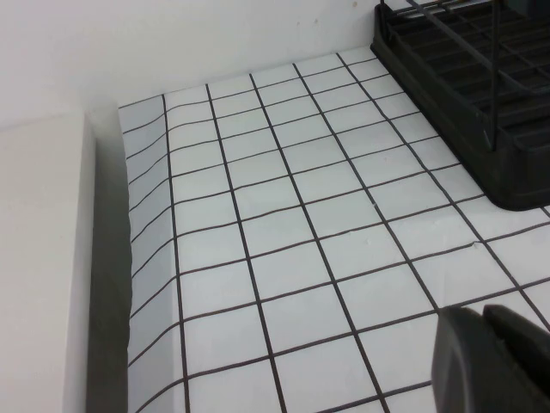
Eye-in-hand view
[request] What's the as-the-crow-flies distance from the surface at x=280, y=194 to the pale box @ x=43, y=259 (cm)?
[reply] 18.6cm or so.
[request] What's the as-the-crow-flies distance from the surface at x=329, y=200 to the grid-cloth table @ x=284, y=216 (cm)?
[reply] 3.8cm or so.
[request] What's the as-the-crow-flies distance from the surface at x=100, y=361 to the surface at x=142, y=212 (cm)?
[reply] 11.9cm or so.
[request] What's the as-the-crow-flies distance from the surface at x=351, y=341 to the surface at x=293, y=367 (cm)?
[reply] 3.8cm or so.
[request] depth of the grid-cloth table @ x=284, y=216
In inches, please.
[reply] 15.6in.
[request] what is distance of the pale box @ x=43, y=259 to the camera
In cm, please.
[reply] I'd estimate 39.5cm.
